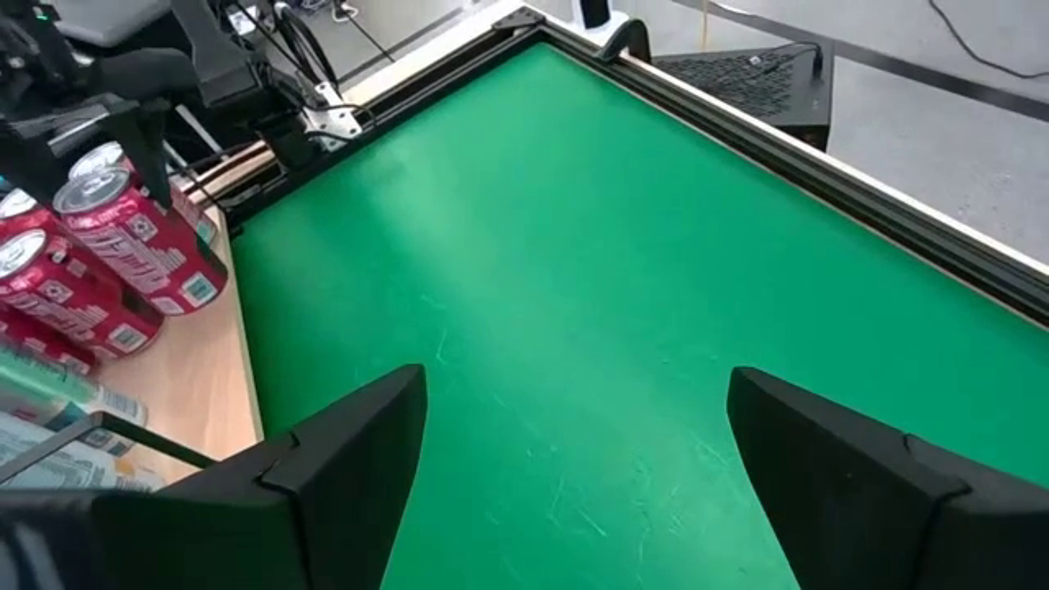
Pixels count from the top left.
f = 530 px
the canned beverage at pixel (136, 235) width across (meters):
0.06
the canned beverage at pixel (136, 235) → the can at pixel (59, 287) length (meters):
0.08
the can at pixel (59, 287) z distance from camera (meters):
0.42
